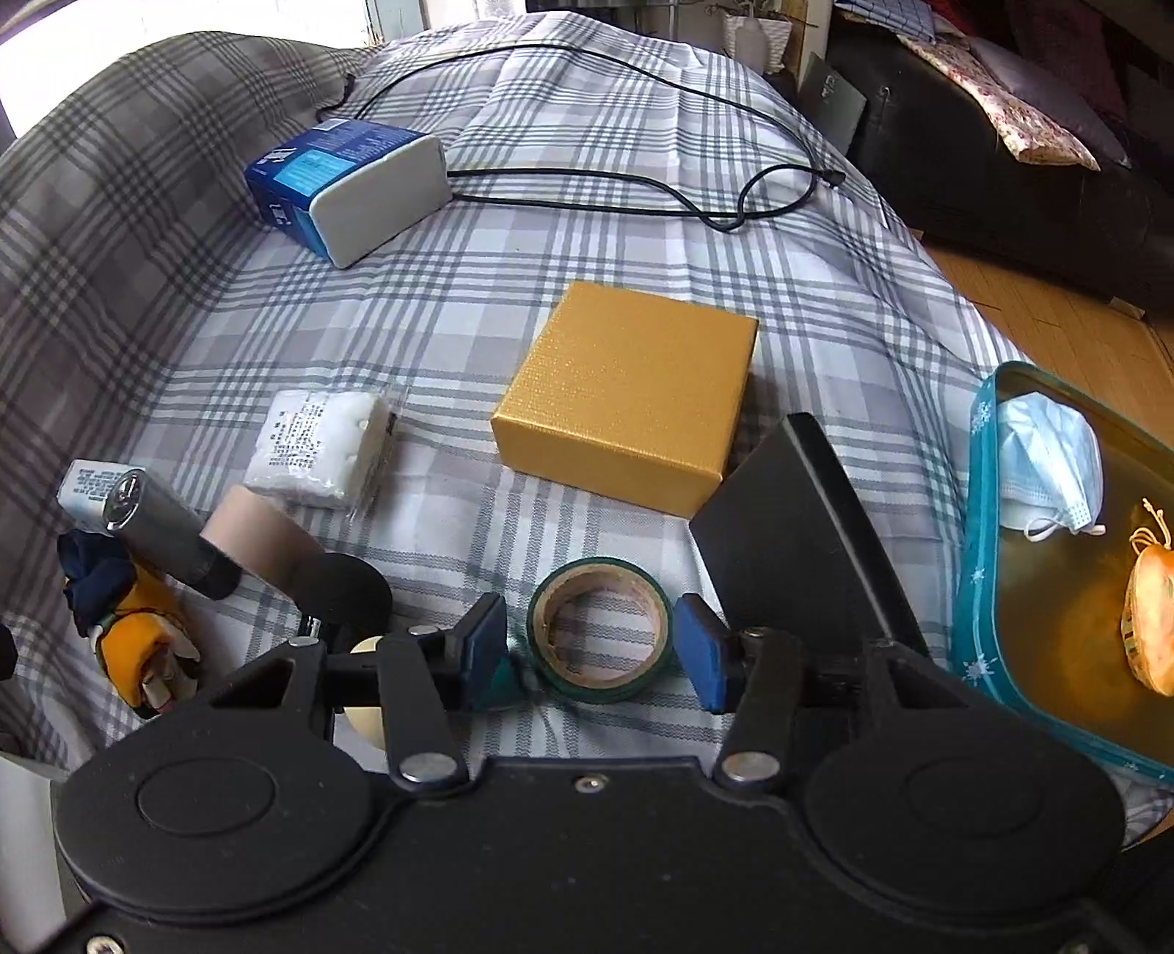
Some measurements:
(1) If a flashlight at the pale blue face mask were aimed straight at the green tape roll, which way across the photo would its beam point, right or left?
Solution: Left
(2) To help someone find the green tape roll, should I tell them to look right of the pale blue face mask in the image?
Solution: No
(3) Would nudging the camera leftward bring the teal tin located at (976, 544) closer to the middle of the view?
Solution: No
